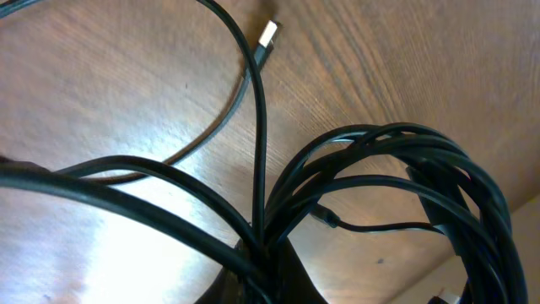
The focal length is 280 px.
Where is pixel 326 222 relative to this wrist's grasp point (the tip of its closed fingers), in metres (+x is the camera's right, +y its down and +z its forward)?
(0.063, 0.045, 0.214)

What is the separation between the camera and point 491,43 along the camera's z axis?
0.243 metres

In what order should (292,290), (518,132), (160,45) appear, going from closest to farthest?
1. (292,290)
2. (160,45)
3. (518,132)

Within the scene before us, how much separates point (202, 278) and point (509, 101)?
0.407 meters

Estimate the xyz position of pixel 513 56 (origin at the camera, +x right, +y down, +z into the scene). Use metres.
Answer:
(0.240, -0.096, 0.269)

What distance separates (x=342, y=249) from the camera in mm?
391

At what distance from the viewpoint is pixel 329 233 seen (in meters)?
0.340

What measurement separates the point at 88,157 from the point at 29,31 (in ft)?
0.224

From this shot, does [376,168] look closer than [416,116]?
No

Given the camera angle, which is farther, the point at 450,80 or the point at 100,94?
the point at 450,80

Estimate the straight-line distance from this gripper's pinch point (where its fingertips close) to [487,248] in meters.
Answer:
0.079

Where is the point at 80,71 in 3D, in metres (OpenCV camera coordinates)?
(-0.091, -0.039, 0.129)

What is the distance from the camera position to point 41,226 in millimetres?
171

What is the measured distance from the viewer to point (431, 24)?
20.0cm

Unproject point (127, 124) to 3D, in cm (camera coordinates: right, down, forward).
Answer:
(-8.1, -1.6, 15.4)

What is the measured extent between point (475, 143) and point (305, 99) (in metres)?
0.293

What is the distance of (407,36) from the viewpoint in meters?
0.199

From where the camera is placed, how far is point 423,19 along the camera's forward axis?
19.5 centimetres

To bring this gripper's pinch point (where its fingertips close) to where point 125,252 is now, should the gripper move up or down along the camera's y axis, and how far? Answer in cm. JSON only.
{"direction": "down", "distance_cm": 4.6}

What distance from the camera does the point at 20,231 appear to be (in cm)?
16.7

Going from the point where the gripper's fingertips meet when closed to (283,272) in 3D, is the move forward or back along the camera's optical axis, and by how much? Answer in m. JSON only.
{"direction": "back", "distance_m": 0.028}

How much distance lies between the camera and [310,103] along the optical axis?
0.653 ft

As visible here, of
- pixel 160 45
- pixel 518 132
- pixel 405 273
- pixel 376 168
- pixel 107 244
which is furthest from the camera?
pixel 405 273

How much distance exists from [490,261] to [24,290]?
28.3 cm

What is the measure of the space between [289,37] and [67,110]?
126mm

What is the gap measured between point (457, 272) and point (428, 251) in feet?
0.710

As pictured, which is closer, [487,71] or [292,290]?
[292,290]
